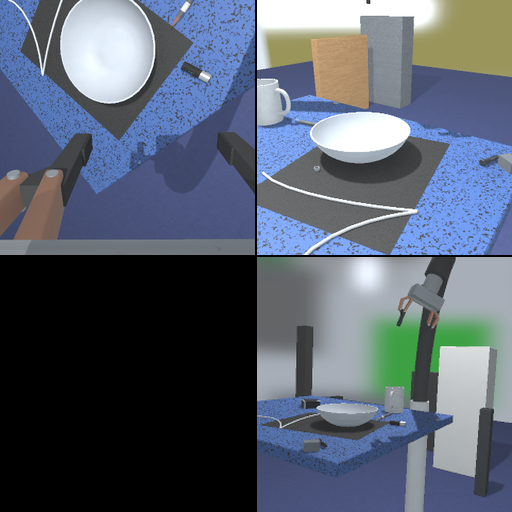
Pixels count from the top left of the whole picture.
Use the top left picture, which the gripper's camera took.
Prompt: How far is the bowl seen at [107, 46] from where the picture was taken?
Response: Roughly 43.4 cm.

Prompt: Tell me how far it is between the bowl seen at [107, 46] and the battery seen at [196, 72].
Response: Around 17.6 cm.

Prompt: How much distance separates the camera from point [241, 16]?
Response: That's 33.2 cm.

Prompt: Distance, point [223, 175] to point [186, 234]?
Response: I get 44.9 cm.

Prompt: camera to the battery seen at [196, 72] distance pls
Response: 37.1 cm or so.

